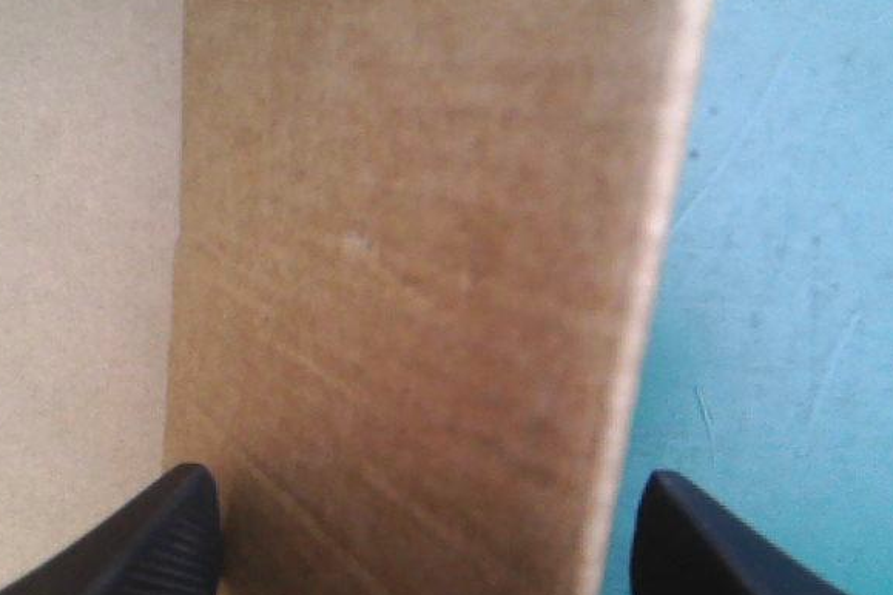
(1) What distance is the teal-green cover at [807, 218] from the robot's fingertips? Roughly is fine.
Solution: about 10 cm
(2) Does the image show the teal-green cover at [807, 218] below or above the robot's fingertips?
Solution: above
